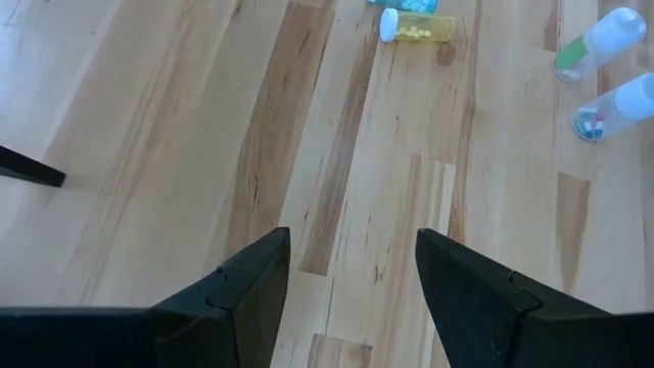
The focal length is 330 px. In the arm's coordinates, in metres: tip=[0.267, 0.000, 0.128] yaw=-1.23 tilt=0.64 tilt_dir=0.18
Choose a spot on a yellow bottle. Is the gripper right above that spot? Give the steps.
Yellow bottle: pixel (405, 26)
Where the gripper would land: (321, 265)
Gap right in the picture ≈ 0.075 m
Gap up in the picture ≈ 0.212 m
Picture right, in the arm's axes = (cos(yaw), sin(yaw)) = (cos(-1.23), sin(-1.23)) = (0.334, -0.942)
Picture up, in the arm's axes = (-sin(yaw), cos(yaw)) = (0.942, 0.334)
Move = gap right * picture right + gap up * picture up = 0.075 * (0.334, -0.942) + 0.212 * (0.942, 0.334) = (0.225, 0.000) m
New position = tip + move = (0.267, 0.000) + (0.225, 0.000) = (0.492, 0.000) m
Length of the move = sqrt(0.225^2 + 0.000^2) = 0.225 m
Lined up (within 0.02 m)? 0.225 >= 0.02, so no
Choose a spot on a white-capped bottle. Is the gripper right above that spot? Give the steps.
White-capped bottle: pixel (618, 31)
Where the gripper would land: (321, 265)
Gap right in the picture ≈ 0.230 m
Gap up in the picture ≈ 0.177 m
Picture right, in the arm's axes = (cos(yaw), sin(yaw)) = (cos(-1.23), sin(-1.23)) = (0.334, -0.942)
Picture up, in the arm's axes = (-sin(yaw), cos(yaw)) = (0.942, 0.334)
Move = gap right * picture right + gap up * picture up = 0.230 * (0.334, -0.942) + 0.177 * (0.942, 0.334) = (0.244, -0.158) m
New position = tip + move = (0.267, 0.000) + (0.244, -0.158) = (0.511, -0.158) m
Length of the move = sqrt(0.244^2 + (-0.158)^2) = 0.291 m
Lined up (within 0.02 m)? 0.291 >= 0.02, so no
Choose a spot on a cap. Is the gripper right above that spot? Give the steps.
Cap: pixel (635, 96)
Where the gripper would land: (321, 265)
Gap right in the picture ≈ 0.236 m
Gap up in the picture ≈ 0.123 m
Picture right, in the arm's axes = (cos(yaw), sin(yaw)) = (cos(-1.23), sin(-1.23)) = (0.334, -0.942)
Picture up, in the arm's axes = (-sin(yaw), cos(yaw)) = (0.942, 0.334)
Move = gap right * picture right + gap up * picture up = 0.236 * (0.334, -0.942) + 0.123 * (0.942, 0.334) = (0.195, -0.181) m
New position = tip + move = (0.267, 0.000) + (0.195, -0.181) = (0.462, -0.181) m
Length of the move = sqrt(0.195^2 + (-0.181)^2) = 0.266 m
Lined up (within 0.02 m)? 0.266 >= 0.02, so no
